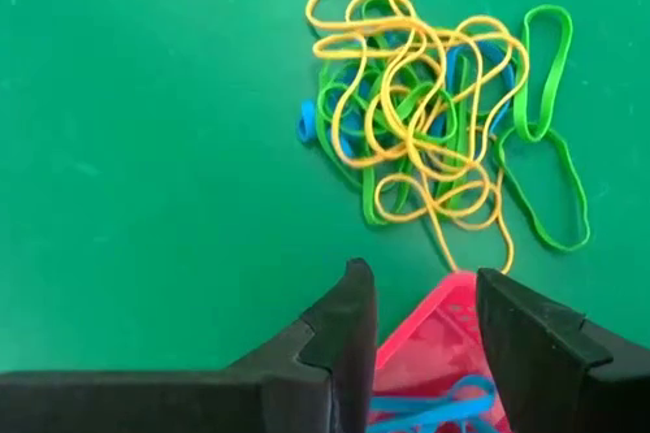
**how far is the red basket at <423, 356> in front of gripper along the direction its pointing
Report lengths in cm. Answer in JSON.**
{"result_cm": 7.1}

